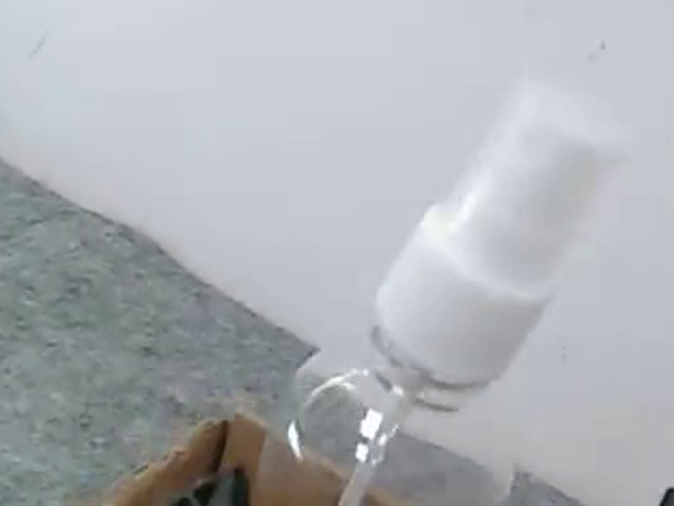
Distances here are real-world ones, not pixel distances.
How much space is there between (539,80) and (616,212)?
0.042 metres

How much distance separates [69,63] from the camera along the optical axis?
34.5cm

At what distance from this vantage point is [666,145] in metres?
0.259

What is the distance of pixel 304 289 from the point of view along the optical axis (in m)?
0.328

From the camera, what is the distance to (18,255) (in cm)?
32.6

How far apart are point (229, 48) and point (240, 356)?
0.099 metres

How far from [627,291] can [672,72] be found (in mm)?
62

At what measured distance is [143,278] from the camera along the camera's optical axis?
338mm

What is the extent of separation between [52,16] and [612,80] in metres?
0.193

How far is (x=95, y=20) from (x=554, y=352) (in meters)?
0.187

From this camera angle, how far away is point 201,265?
348 millimetres

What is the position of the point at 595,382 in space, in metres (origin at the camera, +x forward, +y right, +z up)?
(0.290, 0.078, -0.039)

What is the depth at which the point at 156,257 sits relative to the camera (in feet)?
1.159

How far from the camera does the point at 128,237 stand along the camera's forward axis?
0.356 metres

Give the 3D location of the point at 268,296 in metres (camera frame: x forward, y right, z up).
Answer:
(0.336, -0.024, -0.015)

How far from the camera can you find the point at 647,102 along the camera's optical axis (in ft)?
0.845

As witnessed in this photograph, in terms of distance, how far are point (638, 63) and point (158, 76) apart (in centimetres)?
15.6

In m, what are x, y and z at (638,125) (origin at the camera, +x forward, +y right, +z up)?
(0.261, 0.080, 0.034)
